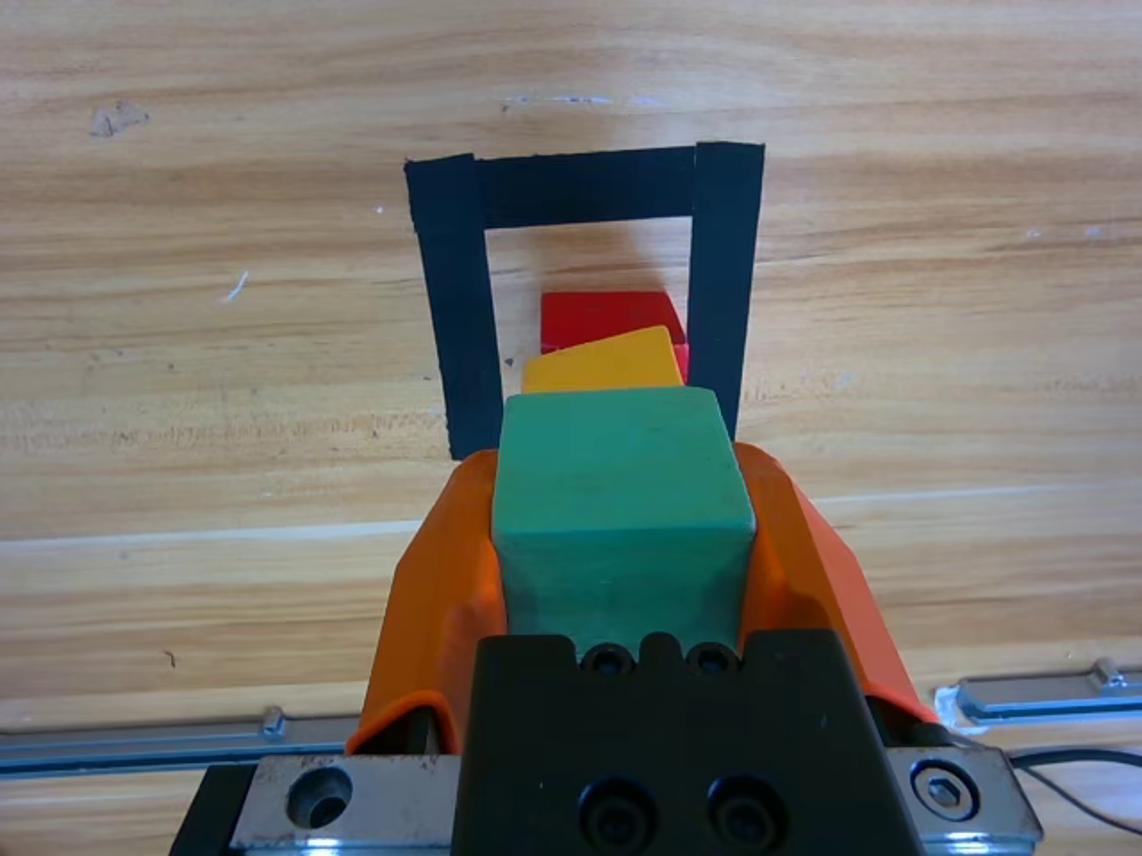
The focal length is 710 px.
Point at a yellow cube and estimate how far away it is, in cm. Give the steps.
Pixel: (607, 366)
Endpoints: (527, 366), (674, 354)
Apparent span = √((674 − 527)² + (366 − 354)²) = 147 px
True span ≈ 3.7 cm
Depth = focal length × true span ÷ apparent span = 710 × 3.7 ÷ 147 = 17.9 cm
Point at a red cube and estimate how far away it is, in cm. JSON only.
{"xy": [607, 320], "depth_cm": 20.7}
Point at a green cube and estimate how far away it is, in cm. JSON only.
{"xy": [620, 509], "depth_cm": 11.0}
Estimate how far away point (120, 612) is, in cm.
28.9
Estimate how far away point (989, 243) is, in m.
0.215
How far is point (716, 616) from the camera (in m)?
0.117
